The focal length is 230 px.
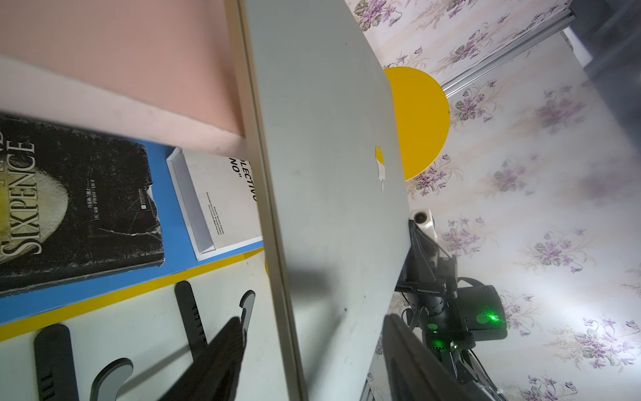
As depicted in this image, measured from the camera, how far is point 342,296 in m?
0.107

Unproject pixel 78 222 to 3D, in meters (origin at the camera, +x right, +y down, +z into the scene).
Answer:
(-0.239, 0.020, 0.217)

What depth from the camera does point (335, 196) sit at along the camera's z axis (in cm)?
11.0

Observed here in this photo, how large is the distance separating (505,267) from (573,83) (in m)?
0.514

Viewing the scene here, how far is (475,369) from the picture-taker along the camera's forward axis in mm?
370

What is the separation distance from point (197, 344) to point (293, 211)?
1.522 ft

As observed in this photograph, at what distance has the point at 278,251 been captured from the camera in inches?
2.79

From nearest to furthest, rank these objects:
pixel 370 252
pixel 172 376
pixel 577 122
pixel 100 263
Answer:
pixel 370 252, pixel 100 263, pixel 172 376, pixel 577 122

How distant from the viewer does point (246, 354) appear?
0.490 meters

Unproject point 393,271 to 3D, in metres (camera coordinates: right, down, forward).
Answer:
(0.067, 0.061, 0.211)

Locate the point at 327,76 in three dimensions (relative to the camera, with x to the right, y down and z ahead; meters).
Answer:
(0.003, -0.063, 0.121)

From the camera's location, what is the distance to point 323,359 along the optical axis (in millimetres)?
86

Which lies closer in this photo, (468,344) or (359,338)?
(359,338)

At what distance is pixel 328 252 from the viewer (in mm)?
99

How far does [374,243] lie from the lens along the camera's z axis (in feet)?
0.542

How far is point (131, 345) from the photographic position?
33.8cm

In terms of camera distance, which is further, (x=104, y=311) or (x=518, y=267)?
(x=518, y=267)

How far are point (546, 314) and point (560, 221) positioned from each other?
250 millimetres

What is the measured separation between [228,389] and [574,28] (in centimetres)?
101.7

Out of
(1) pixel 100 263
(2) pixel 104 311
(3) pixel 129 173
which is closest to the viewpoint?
(1) pixel 100 263

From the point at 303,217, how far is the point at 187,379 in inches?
2.17

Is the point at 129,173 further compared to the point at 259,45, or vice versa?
the point at 129,173

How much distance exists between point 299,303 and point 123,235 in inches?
10.63
